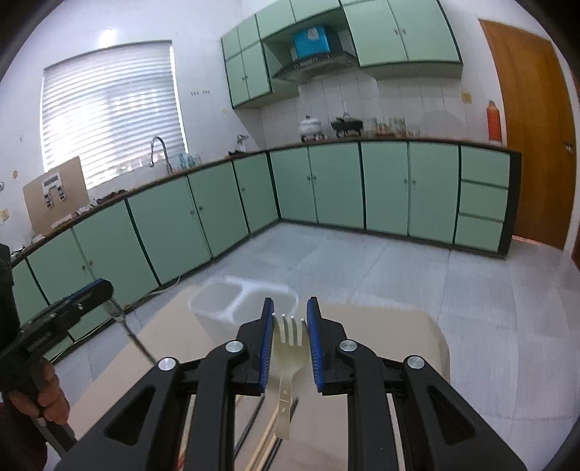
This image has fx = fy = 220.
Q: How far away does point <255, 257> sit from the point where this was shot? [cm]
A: 171.1
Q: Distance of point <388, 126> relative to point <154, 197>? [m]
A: 1.730
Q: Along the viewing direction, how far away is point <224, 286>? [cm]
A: 31.3
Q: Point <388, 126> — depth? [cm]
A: 137.4
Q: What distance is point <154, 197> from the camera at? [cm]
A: 125.6
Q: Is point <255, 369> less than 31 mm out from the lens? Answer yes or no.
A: No.
